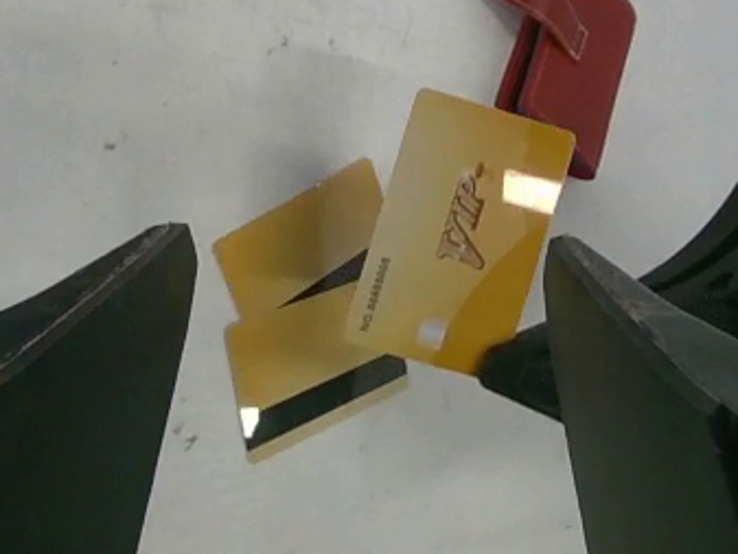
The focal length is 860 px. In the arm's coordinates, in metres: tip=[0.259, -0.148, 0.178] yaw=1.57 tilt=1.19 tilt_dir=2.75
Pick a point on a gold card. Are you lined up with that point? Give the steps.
Gold card: at (478, 174)
Going straight down, the gripper lands at: (15, 257)
Gap right in the picture: about 0.107 m
Gap up in the picture: about 0.028 m
Picture right, in the arm's axes = (cos(yaw), sin(yaw)) = (cos(1.57), sin(1.57)) = (0.001, 1.000)
Picture up, in the arm's axes = (-sin(yaw), cos(yaw)) = (-1.000, 0.001)
Move = gap right * picture right + gap up * picture up = 0.107 * (0.001, 1.000) + 0.028 * (-1.000, 0.001) = (-0.028, 0.107) m
Target = tip + move = (0.259, -0.148) + (-0.028, 0.107) = (0.231, -0.041) m
Length of the move = sqrt((-0.028)^2 + 0.107^2) = 0.111 m
Lined up (within 0.02 m)? 0.111 >= 0.02, so no
